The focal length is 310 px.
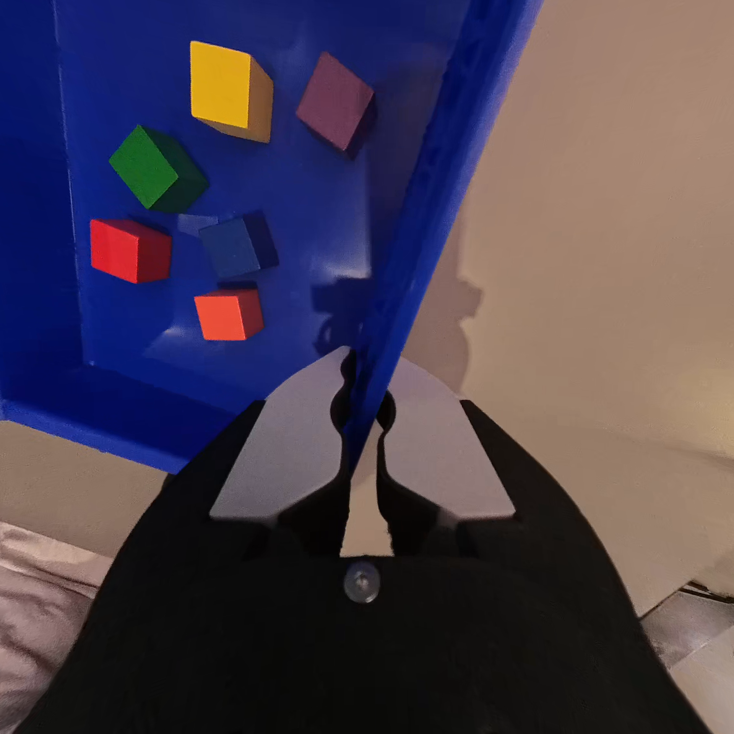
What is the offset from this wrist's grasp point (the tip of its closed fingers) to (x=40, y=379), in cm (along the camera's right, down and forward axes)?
(-20.3, 1.4, 4.8)

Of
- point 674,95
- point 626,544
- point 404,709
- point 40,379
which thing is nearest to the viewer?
point 404,709

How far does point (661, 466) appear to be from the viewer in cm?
20.8

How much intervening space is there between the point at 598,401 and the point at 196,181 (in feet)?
0.87

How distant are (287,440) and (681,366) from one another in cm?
22.8

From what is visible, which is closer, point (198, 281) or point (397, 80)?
point (397, 80)

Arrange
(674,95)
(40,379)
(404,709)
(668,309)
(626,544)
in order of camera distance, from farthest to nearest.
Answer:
(626,544)
(40,379)
(668,309)
(674,95)
(404,709)

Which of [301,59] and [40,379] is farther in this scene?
[40,379]

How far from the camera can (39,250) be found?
0.17 m

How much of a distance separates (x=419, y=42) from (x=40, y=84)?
7.33 inches

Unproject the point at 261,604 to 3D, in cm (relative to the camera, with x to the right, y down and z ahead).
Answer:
(-1.6, 3.7, 4.7)

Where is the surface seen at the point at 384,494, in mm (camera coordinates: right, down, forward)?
(4, 30, 73)

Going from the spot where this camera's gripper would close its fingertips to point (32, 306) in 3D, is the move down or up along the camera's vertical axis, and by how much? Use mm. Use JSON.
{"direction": "up", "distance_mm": 28}

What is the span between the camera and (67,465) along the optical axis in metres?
0.27

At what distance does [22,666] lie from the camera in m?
0.32

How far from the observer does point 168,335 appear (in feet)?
0.68

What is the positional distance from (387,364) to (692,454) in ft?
0.79

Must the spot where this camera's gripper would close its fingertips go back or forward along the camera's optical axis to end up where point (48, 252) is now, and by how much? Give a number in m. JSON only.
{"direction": "forward", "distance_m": 0.032}

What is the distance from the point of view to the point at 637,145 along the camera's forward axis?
14.2cm

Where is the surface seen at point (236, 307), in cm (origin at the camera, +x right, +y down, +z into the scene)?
(-7.2, -3.3, 16.8)

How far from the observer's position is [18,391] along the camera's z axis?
0.603ft

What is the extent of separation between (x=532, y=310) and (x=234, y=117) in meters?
0.17

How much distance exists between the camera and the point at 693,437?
197 mm

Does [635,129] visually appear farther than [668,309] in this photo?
No

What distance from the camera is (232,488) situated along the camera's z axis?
2.74 inches

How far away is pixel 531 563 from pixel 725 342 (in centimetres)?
21.2

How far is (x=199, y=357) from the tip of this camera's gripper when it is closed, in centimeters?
13.0
